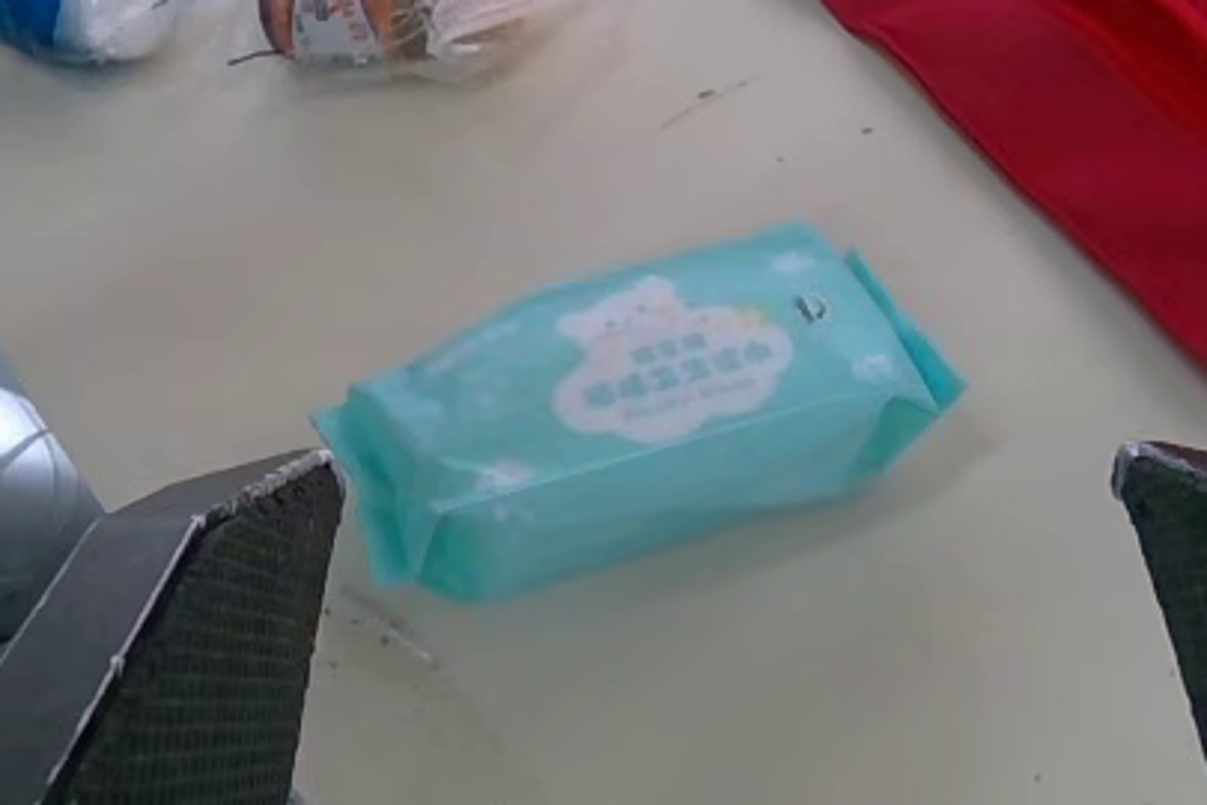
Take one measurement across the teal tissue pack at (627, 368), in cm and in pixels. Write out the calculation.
True size ≈ 4.8 cm
Opposite edges: (601, 276), (677, 537)
Apparent size = √((677 - 601)² + (537 - 276)²) = 272 px
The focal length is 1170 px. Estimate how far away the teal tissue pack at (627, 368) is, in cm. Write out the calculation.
Distance = focal length · true size / apparent size = 1170 · 4.8 / 272 = 20.6 cm
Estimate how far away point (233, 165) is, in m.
0.275
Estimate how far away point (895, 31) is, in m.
0.285
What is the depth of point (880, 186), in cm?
25.1
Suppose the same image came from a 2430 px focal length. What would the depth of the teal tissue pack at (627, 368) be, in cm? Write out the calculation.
Distance = focal length · true size / apparent size = 2430 · 4.8 / 272 = 42.9 cm
